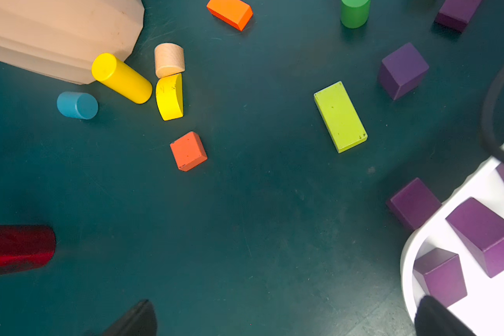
Input: What is the depth value of the loose purple brick located at x=413, y=204, in cm? Number only.
Output: 21.3
Input: Should you shift left or right to be lined up with the loose purple brick located at x=413, y=204?
Output: right
